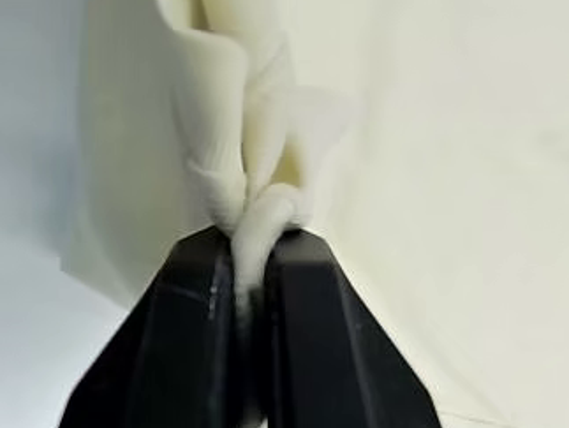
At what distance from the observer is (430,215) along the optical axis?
251 millimetres

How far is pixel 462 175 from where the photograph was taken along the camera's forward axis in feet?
0.855

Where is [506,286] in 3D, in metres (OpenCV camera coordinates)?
(0.105, 0.034, 0.261)

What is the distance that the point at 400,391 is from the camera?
63 mm

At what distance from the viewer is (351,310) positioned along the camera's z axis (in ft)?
0.228

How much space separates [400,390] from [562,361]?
0.239 meters

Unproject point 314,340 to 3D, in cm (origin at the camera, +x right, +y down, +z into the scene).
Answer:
(0.4, 1.5, 6.5)

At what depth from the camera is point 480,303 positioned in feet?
0.836

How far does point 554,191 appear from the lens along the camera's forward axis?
276mm

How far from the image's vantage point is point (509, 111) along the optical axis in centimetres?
27.5

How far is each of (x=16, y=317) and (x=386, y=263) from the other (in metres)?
0.149

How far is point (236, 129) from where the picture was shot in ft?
0.277

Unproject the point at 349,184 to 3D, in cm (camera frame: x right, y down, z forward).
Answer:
(2.8, -1.3, 23.6)

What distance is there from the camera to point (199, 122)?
0.276 ft

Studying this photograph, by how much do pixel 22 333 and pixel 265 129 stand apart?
14.3cm

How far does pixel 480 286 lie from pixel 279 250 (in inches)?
8.03

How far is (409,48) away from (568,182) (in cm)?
10.7
